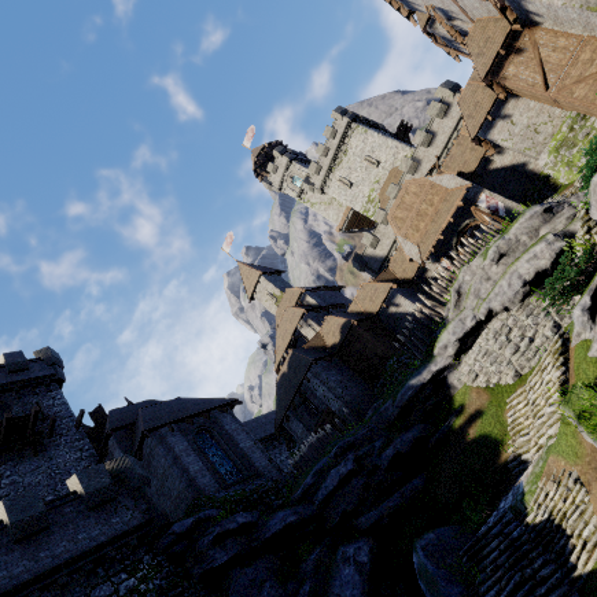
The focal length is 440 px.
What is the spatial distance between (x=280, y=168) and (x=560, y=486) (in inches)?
2443

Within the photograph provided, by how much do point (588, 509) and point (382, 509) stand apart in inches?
384

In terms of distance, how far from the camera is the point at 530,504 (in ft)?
47.4

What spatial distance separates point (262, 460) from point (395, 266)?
20122 mm

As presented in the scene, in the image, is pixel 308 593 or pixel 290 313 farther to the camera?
pixel 290 313

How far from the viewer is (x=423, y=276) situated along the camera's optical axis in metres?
35.8

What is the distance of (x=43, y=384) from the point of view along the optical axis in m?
31.1

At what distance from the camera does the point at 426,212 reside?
32122 millimetres

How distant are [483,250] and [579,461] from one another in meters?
12.7

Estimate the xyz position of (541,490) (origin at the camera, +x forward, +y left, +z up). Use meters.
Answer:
(14.33, -7.38, -5.86)

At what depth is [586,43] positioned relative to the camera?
23.0m

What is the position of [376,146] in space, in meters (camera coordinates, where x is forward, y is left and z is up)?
(55.97, -9.72, 19.45)

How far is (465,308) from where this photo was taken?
23.0 m

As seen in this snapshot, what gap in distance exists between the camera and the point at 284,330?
42216 millimetres

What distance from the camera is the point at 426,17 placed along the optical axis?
33.5 m

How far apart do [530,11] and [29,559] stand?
34113 mm

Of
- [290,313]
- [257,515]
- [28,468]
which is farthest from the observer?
[290,313]

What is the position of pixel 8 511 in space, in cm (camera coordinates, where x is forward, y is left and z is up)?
(1716, 1170, -853)

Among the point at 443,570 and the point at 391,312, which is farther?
the point at 391,312

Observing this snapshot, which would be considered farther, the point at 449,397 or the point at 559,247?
the point at 449,397

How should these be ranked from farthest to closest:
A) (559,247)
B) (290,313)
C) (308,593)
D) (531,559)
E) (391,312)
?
(290,313)
(391,312)
(559,247)
(308,593)
(531,559)

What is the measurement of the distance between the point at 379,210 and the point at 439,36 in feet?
60.3

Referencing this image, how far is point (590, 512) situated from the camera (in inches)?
479
